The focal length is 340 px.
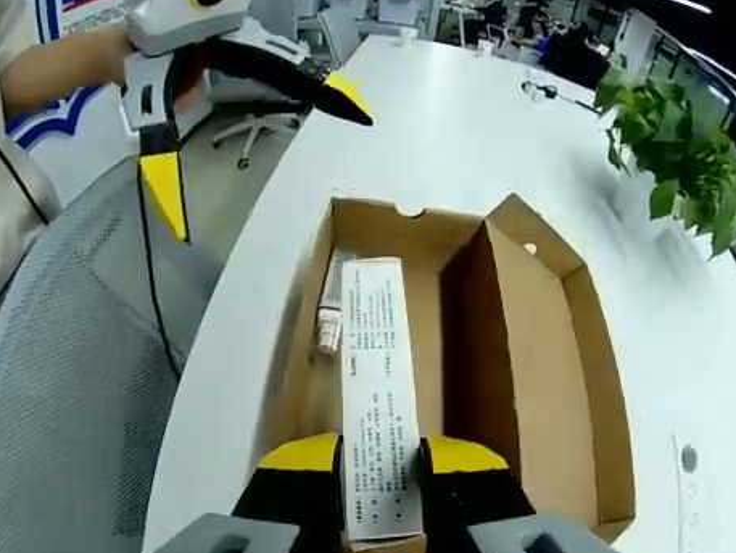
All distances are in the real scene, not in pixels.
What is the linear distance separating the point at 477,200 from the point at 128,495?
0.580 metres

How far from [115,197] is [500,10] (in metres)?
5.874

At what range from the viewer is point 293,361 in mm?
224

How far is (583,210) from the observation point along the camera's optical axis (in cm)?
51.1

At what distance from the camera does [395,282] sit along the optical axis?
0.496ft

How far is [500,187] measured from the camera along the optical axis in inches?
20.26

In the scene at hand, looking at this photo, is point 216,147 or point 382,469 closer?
point 382,469

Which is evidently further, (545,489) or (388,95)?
(388,95)

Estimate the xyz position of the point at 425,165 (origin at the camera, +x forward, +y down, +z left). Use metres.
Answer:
(0.532, -0.183, -0.094)

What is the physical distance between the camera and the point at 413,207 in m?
0.457

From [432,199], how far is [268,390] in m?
0.339

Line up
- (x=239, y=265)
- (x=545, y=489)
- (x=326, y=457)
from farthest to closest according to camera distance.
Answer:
(x=239, y=265)
(x=545, y=489)
(x=326, y=457)

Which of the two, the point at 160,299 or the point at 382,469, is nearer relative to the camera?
the point at 382,469

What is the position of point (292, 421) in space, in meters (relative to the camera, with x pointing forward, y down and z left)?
(0.224, 0.104, 0.055)

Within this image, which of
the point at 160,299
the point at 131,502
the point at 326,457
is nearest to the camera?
the point at 326,457

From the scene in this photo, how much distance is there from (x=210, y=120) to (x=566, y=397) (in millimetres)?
2614

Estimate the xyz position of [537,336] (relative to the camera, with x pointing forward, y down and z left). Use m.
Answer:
(0.265, 0.051, -0.146)

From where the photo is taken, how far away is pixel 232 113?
2129 mm

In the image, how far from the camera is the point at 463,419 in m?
0.267

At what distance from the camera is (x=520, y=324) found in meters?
0.255

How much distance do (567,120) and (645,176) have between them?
1.687ft

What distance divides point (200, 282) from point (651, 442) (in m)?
0.561

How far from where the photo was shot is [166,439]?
0.789ft
